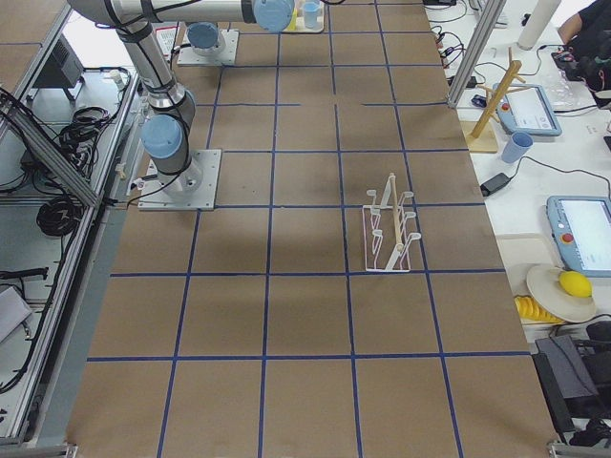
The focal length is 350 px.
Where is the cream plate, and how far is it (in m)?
(544, 284), 1.088 m
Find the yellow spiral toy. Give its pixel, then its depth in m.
(527, 308), 1.042 m
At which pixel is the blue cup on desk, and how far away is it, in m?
(519, 142), 1.308 m
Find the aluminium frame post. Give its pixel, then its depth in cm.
(490, 19), 110.0 cm
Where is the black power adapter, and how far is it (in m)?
(501, 179), 1.304 m
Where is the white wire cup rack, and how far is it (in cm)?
(388, 239), 111.5 cm
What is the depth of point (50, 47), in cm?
161.1
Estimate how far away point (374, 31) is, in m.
1.666
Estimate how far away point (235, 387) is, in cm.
91.1
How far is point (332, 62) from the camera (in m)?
1.554
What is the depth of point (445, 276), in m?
1.055
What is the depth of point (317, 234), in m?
1.129
